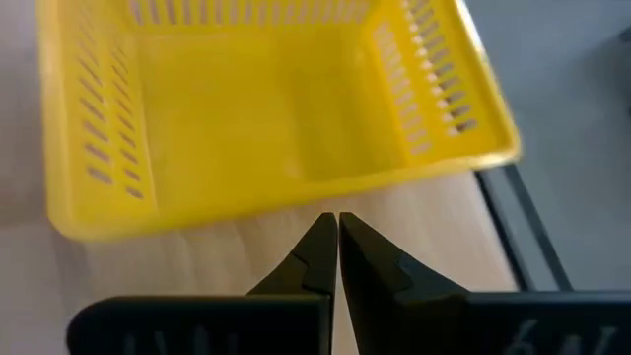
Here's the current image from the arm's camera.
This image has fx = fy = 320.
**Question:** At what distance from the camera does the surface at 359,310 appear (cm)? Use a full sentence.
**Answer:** In this image, the depth of the surface at 359,310 is roughly 8.1 cm.

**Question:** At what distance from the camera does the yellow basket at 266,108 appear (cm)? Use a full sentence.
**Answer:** In this image, the depth of the yellow basket at 266,108 is roughly 18.6 cm.

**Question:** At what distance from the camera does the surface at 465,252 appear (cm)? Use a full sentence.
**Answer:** In this image, the depth of the surface at 465,252 is roughly 18.6 cm.

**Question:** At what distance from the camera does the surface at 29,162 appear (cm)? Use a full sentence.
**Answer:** In this image, the depth of the surface at 29,162 is roughly 16.0 cm.

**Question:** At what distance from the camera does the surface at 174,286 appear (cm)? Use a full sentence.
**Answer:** In this image, the depth of the surface at 174,286 is roughly 16.3 cm.

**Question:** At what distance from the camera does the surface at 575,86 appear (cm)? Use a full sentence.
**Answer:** In this image, the depth of the surface at 575,86 is roughly 165.3 cm.

